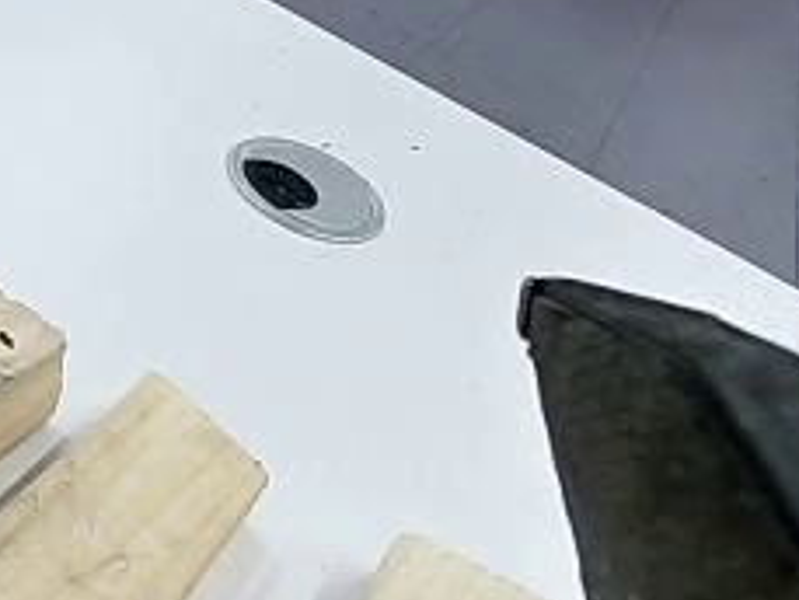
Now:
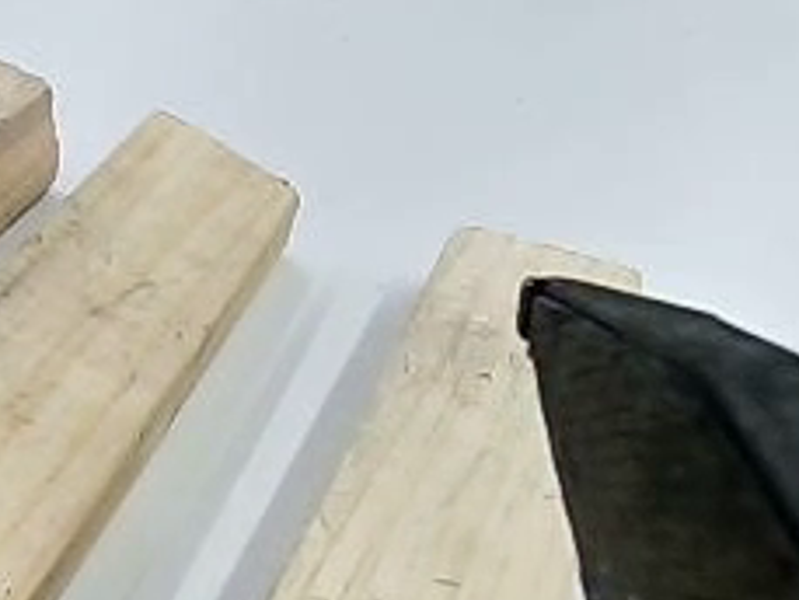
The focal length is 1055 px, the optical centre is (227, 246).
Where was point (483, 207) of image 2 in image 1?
[429, 498]
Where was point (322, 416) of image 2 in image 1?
out of view
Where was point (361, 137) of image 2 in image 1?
[330, 408]
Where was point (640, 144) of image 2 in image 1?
hidden
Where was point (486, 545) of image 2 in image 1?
out of view
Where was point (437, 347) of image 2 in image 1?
out of view
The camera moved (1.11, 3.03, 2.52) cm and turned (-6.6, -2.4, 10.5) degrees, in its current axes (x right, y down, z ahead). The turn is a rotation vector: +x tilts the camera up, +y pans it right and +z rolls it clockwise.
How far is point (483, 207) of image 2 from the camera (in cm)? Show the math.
In image 1: (429, 498)
Lens distortion: small
Corrected for the turn = (429, 498) rotated by (6.6, 2.4, -10.5) degrees = (502, 331)
Disparity in y = 331 − 207 = 124 px
Pixels from centre = 331 − 246 = 85 px
Depth = (focal length × move down − pixels from centre × move ahead) / disparity = (1055 × 3.03 − 85 × 2.52) / 124 = (3196.65 − 214.2) / 124 = 2982.45 / 124 = 24.1 cm
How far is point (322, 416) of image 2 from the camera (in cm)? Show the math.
In image 1: out of view, so can't triangulate
Depth by eye ≈ 18.6 cm
